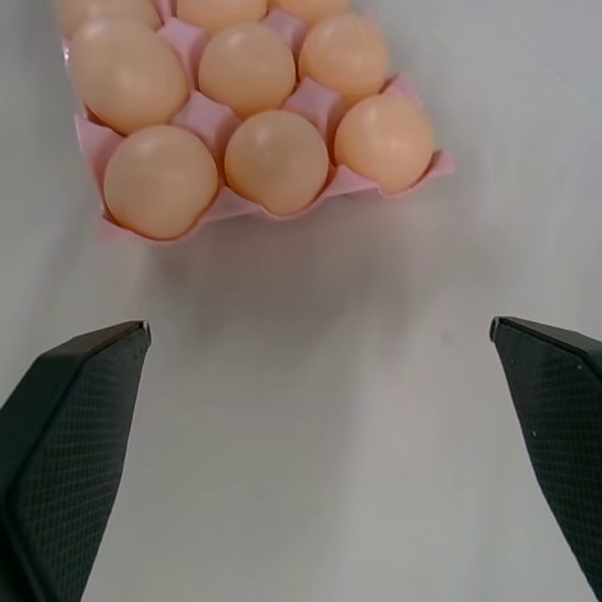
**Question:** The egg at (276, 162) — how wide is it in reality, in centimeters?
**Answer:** 3.5 cm.

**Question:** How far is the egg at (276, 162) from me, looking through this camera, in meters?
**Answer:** 0.167 m.

